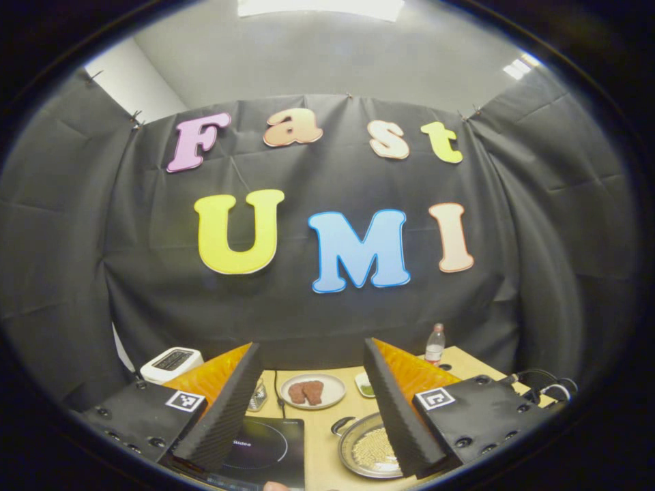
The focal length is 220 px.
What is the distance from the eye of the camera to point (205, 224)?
726 mm

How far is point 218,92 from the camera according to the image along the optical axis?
1.611 metres

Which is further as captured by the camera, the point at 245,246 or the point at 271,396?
the point at 245,246

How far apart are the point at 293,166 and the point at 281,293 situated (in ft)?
1.812

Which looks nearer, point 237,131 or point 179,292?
point 179,292

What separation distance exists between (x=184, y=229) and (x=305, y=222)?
1.571 ft

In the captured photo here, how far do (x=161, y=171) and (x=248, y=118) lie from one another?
48.9cm

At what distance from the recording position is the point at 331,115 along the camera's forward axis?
84.8 centimetres

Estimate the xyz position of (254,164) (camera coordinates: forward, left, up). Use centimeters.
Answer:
(78.6, 28.5, 37.5)

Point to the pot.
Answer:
[367, 450]

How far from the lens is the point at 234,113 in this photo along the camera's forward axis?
2.635 feet

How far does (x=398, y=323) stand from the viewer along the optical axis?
78.3cm

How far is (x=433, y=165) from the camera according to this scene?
2.888 ft

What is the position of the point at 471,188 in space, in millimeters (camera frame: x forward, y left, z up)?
(893, -731, 324)

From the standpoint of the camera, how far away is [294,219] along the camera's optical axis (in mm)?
779

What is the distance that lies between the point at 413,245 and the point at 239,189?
72.4cm

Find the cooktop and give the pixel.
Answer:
(264, 447)

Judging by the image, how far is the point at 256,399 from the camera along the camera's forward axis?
45.8 cm

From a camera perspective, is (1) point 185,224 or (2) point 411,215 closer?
(1) point 185,224
